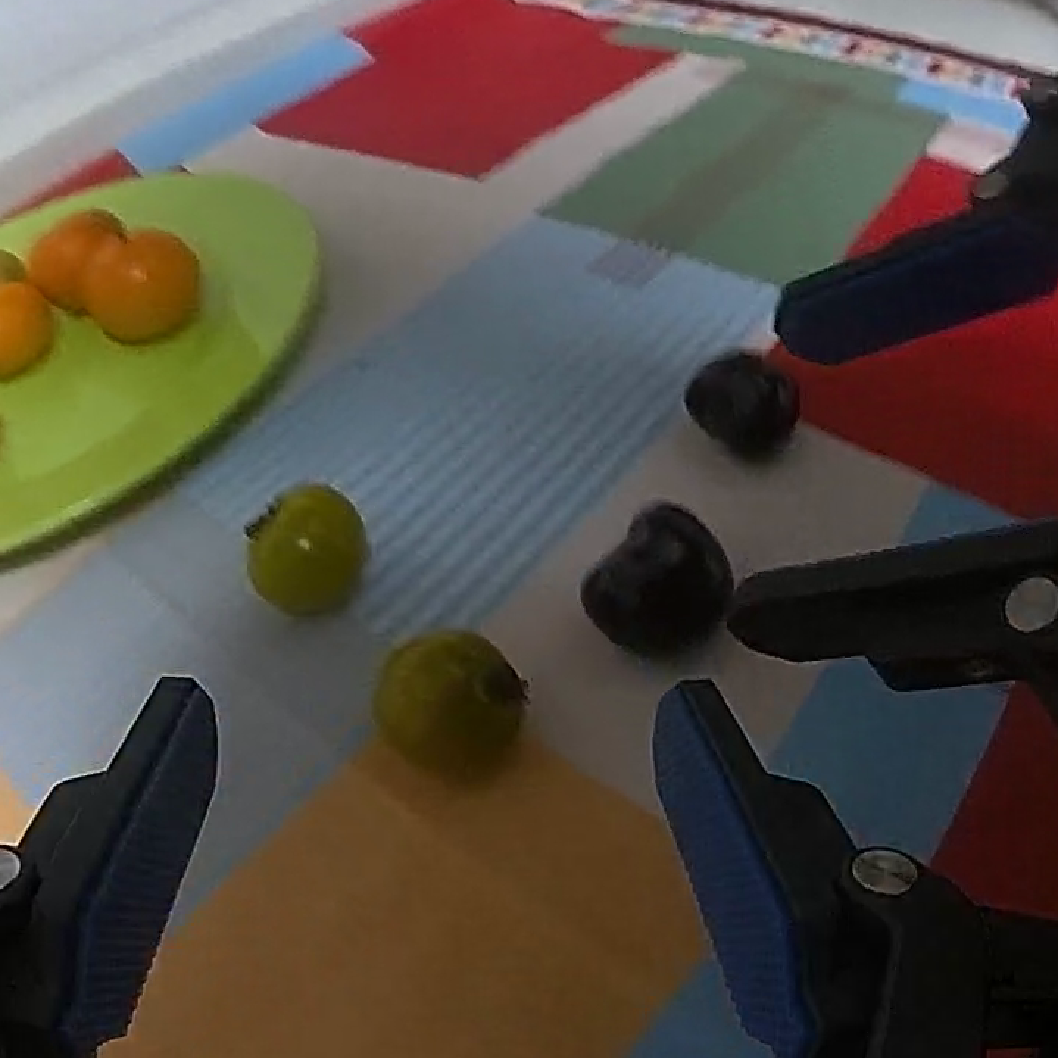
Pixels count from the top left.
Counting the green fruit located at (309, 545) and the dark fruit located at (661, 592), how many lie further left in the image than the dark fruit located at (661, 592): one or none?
One
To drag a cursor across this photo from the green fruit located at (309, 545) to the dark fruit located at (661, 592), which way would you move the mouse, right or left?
Right
